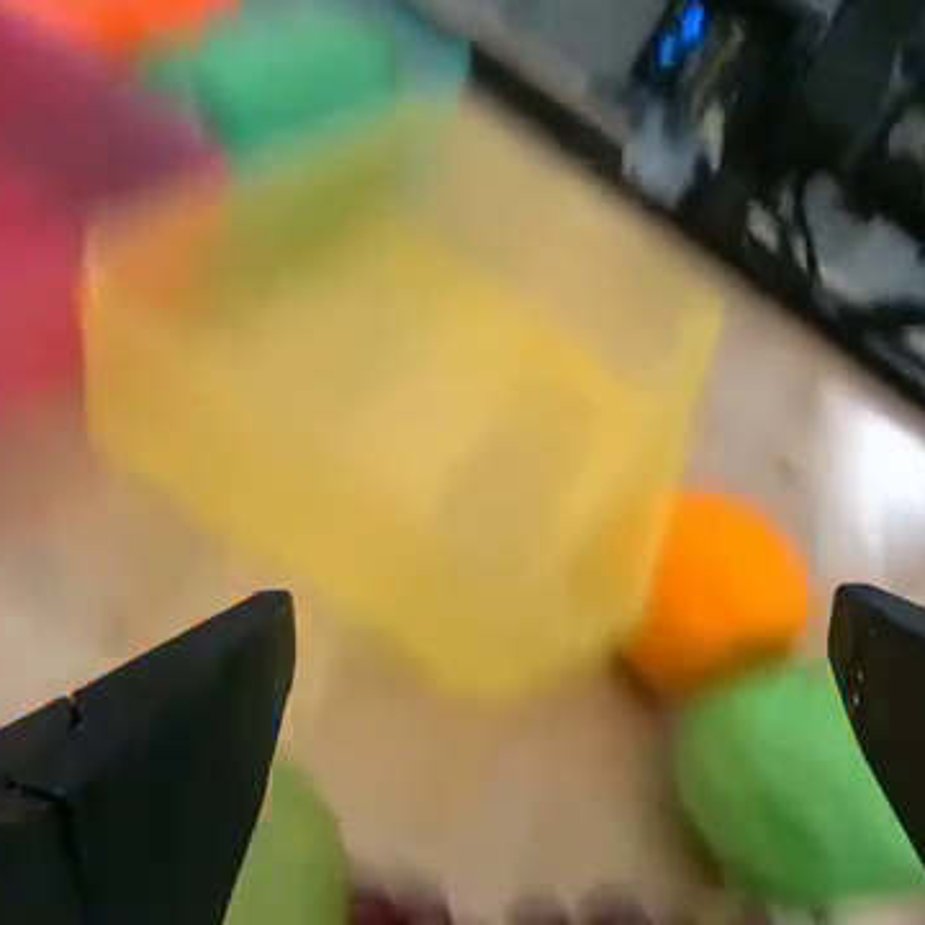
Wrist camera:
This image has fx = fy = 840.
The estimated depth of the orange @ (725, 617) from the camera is 10.9 inches.
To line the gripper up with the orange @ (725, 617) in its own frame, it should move 2.7 inches right and 3.3 inches down.
